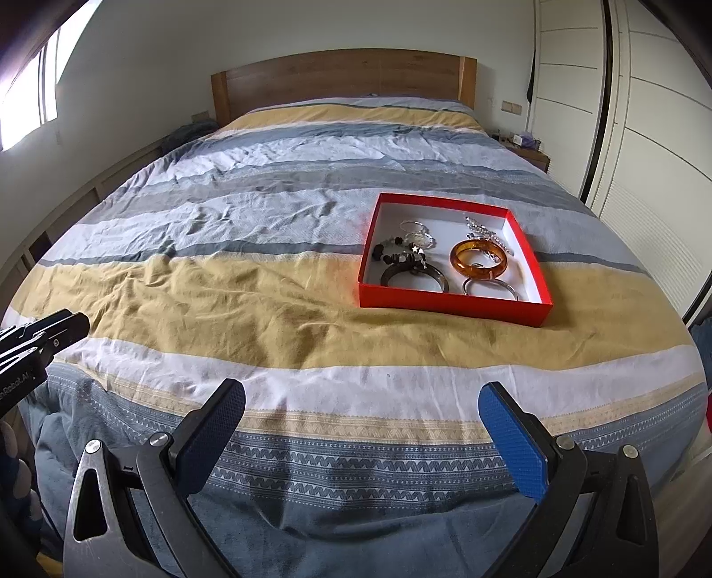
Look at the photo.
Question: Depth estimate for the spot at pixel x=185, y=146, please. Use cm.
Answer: ~107.0 cm

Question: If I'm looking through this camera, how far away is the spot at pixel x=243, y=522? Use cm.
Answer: ~13.4 cm

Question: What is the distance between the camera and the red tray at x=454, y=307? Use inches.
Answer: ~10.0 in

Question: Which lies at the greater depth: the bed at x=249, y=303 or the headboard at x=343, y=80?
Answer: the headboard

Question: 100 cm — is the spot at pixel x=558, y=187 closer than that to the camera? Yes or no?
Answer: yes

